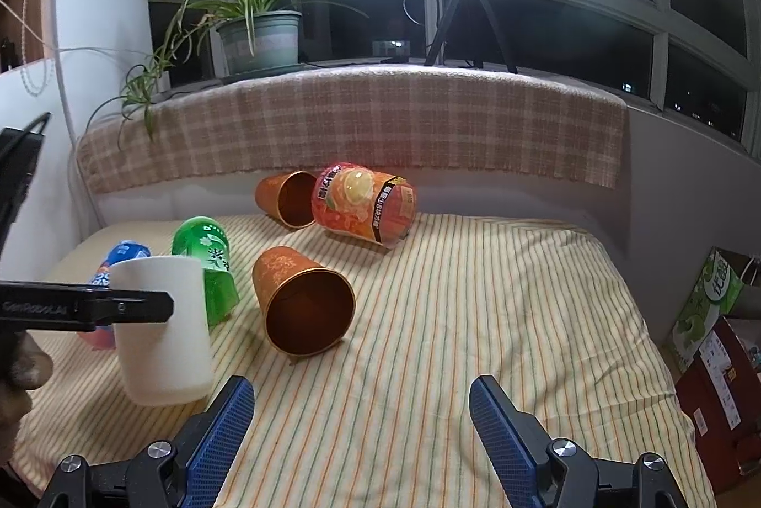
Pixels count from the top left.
Operator: Starting at the camera, which would the arm touch after the shorter straight move, the red-orange printed cup near x=360, y=202 or the white cup near x=164, y=359?
Robot: the white cup
Operator: Relative to the white cup near x=164, y=359, does the red-orange printed cup near x=360, y=202 belong to the background or the foreground of the shot?
Robot: the background
Operator: Approaching the red-orange printed cup near x=360, y=202 to sweep it over to the white cup near x=164, y=359: come at it from the left or right, in camera terms?
Robot: right
Operator: If the arm must grab whichever item is horizontally nearer the left edge of the image, which does it take, the white cup near x=164, y=359 or the red-orange printed cup near x=360, y=202?
Robot: the white cup
